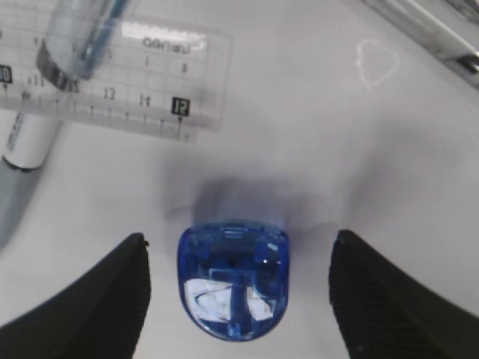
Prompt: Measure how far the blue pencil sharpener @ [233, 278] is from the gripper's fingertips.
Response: 0.4 in

